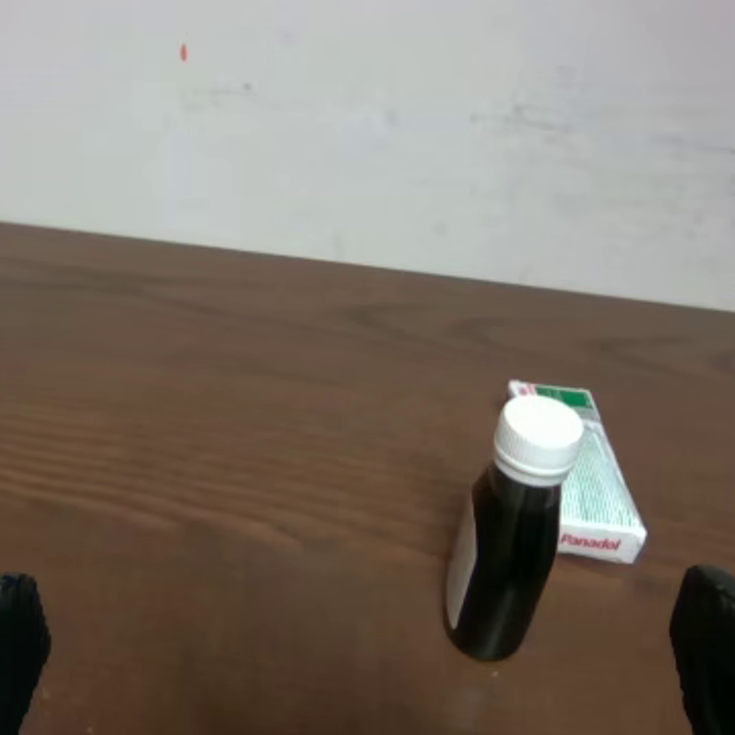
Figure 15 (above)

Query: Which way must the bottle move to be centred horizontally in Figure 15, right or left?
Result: Left.
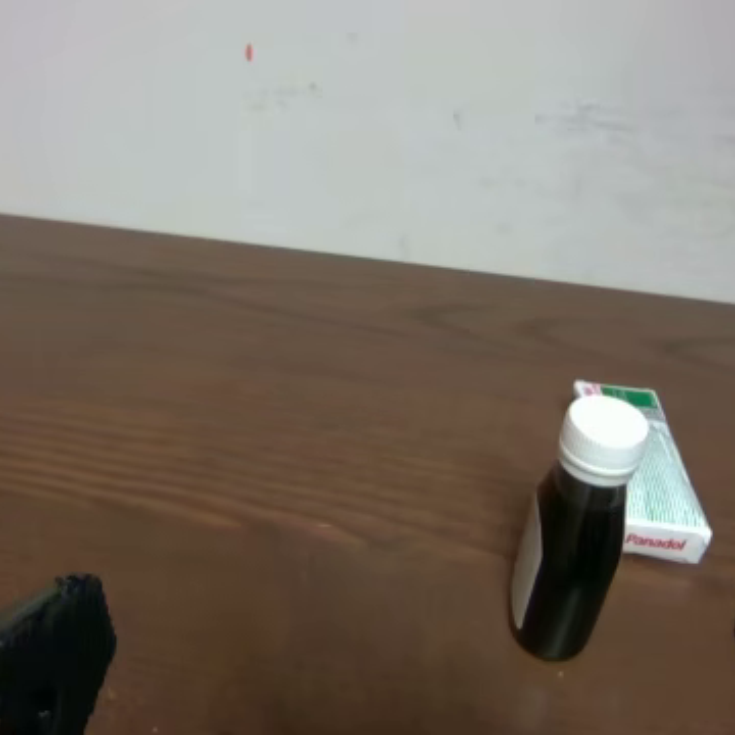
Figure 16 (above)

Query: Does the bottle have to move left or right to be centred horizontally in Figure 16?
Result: Left.
